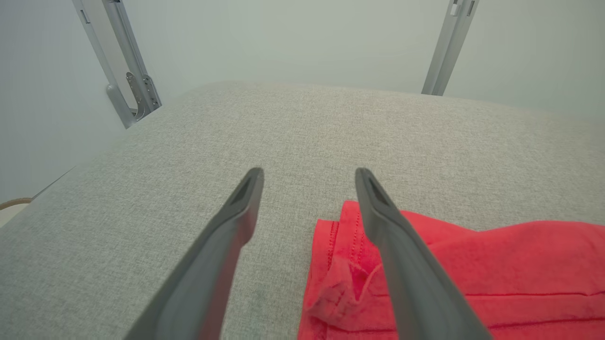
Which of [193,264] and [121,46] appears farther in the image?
[121,46]

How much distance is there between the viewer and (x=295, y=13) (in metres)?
0.597

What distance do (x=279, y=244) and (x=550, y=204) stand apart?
0.240 meters

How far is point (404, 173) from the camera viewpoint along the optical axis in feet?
0.737

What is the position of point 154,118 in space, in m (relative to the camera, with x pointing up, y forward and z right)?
(0.063, 0.322, -0.210)

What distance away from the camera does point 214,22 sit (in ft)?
2.076

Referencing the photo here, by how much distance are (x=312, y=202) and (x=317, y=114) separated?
0.502ft

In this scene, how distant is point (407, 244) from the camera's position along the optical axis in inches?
2.80

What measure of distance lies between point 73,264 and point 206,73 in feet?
2.289

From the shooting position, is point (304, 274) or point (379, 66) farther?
point (379, 66)

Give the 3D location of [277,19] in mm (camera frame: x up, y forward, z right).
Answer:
(387, 611, -69)

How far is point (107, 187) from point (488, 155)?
0.392m

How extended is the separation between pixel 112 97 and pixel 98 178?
606 mm

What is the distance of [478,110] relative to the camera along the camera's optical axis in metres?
0.337

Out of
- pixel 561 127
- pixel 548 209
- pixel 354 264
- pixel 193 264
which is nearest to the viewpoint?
pixel 193 264

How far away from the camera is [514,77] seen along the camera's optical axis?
0.634 meters

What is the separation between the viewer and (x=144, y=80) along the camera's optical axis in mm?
766

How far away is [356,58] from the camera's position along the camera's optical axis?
0.661 metres

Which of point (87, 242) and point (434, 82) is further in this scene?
point (434, 82)

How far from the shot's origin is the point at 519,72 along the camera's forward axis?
0.623 meters

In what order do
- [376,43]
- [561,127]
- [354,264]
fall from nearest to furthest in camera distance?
1. [354,264]
2. [561,127]
3. [376,43]

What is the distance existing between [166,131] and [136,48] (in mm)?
639

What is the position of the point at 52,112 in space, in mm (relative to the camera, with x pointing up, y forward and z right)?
(123, 519, -602)
